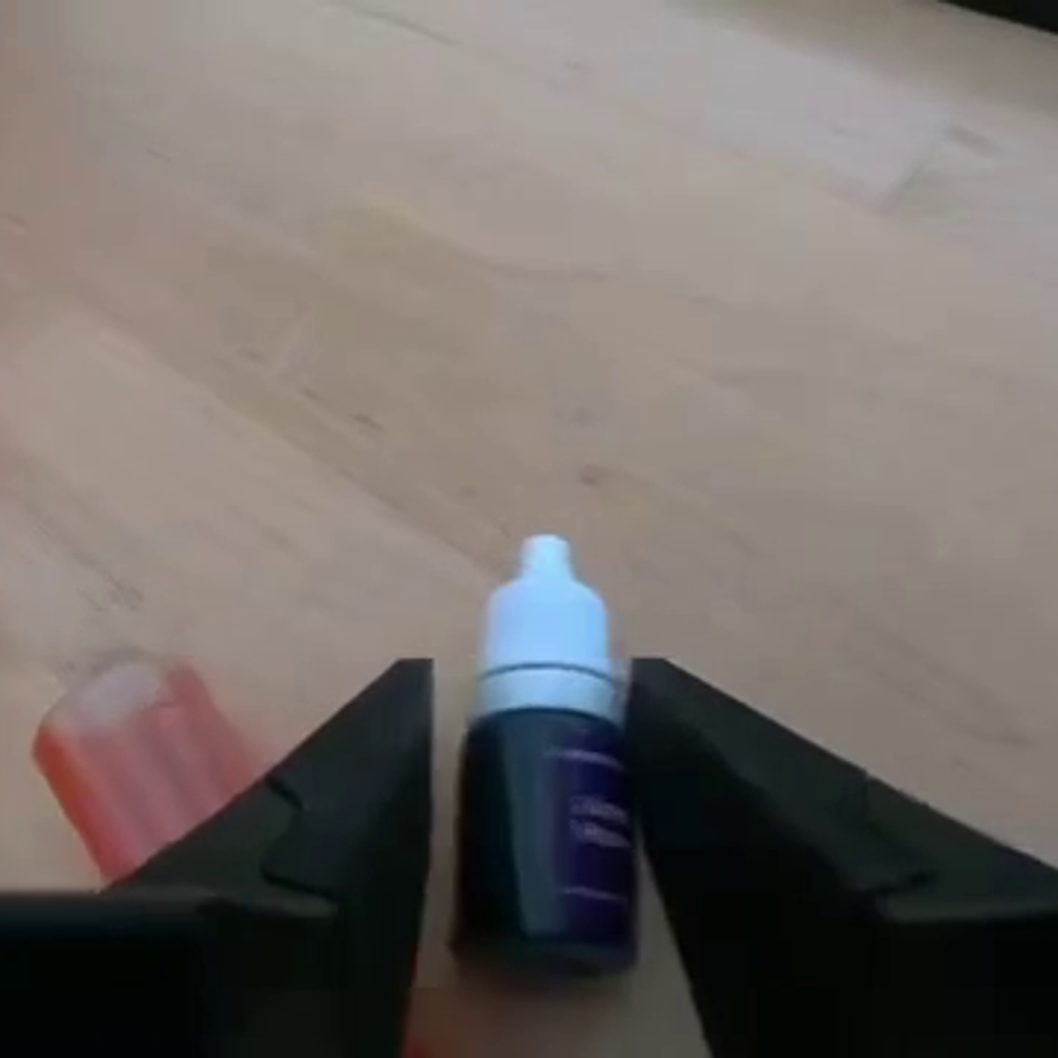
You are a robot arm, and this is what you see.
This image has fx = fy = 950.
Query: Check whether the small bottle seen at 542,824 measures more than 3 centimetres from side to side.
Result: nope
